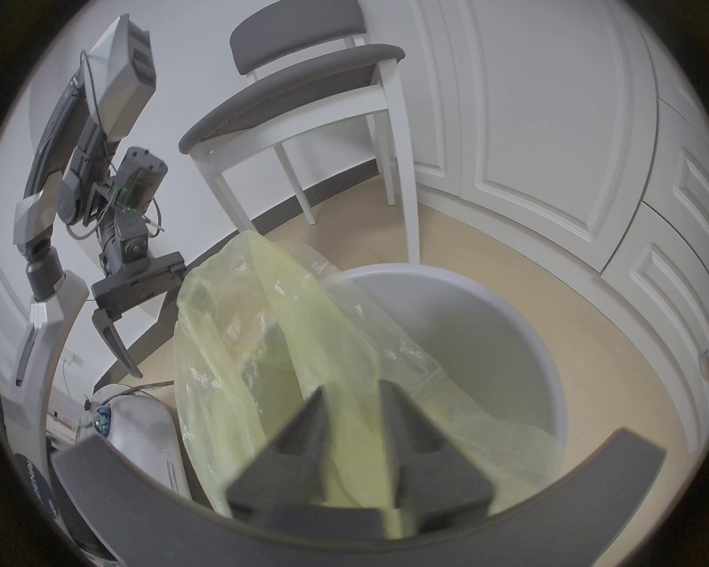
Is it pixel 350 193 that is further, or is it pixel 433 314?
pixel 350 193

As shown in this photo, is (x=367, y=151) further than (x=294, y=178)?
Yes

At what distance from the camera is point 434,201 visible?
0.59 meters

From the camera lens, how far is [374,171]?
928mm

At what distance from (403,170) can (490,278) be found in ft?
1.02

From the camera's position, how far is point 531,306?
1.032ft

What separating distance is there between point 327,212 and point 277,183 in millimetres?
257

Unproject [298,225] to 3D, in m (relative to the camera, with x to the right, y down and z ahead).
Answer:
(-0.243, -0.253, 0.794)

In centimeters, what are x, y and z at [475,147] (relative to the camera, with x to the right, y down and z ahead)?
(27.9, -31.6, 33.8)

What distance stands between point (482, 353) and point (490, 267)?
1.222ft

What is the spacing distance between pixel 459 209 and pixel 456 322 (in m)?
0.50

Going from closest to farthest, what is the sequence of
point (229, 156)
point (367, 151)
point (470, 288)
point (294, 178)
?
point (470, 288), point (229, 156), point (294, 178), point (367, 151)

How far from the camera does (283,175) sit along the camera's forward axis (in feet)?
2.40

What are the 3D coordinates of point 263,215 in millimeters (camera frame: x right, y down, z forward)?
(-409, -308, 785)

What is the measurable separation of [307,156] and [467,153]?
0.66 metres

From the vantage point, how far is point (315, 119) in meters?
0.22

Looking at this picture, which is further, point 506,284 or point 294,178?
point 294,178

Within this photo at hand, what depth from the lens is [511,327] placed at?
10.4 cm

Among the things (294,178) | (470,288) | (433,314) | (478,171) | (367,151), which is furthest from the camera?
(367,151)

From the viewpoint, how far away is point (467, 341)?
0.14m

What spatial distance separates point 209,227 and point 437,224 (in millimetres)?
909

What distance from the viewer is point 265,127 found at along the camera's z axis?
218 millimetres

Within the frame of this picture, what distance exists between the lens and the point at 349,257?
1.854 feet
